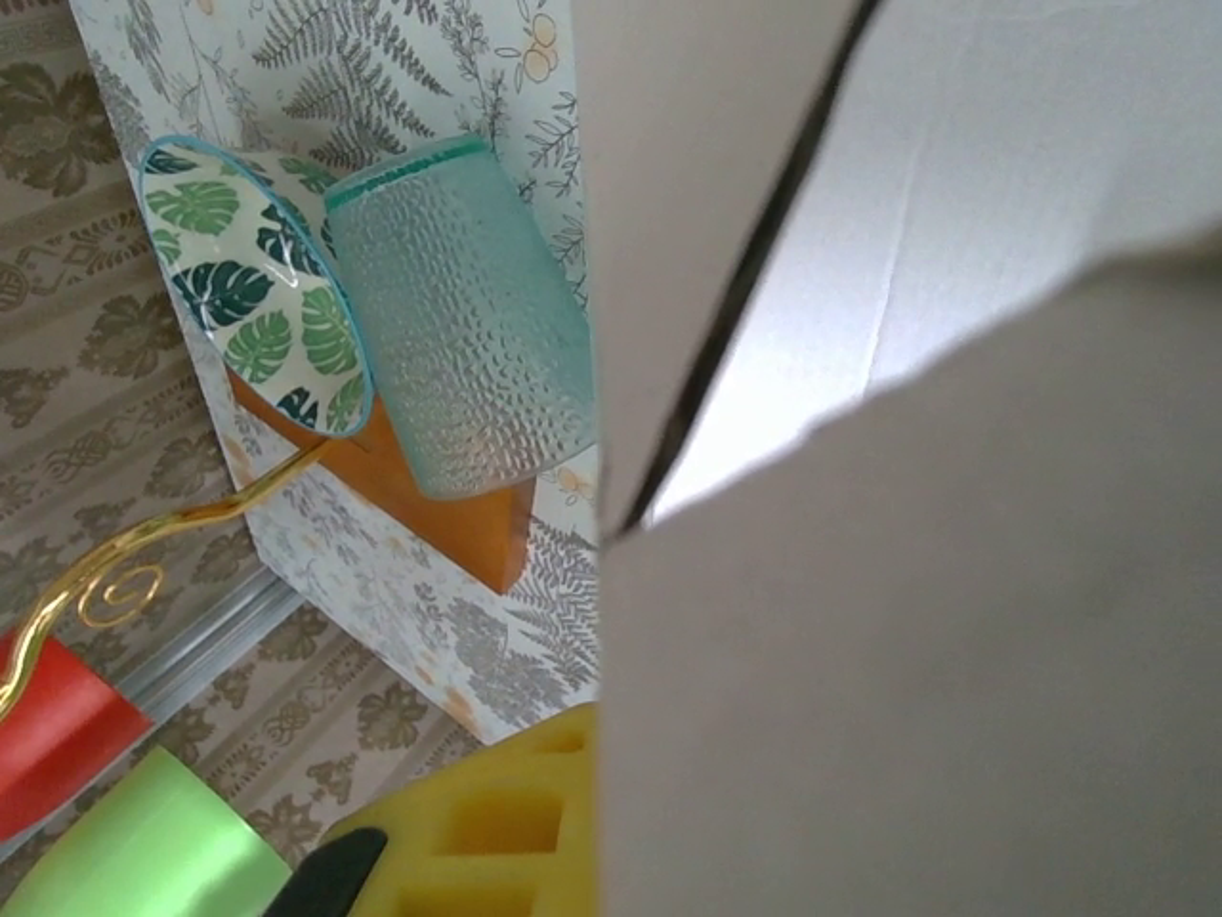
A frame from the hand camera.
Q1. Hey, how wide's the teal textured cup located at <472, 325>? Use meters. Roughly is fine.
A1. 0.07 m

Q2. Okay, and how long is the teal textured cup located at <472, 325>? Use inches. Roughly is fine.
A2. 4 in

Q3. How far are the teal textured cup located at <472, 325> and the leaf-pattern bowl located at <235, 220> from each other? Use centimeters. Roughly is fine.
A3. 16 cm

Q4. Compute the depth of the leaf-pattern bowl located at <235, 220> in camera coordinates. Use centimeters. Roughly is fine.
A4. 31 cm

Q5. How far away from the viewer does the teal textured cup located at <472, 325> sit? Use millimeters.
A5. 217 mm

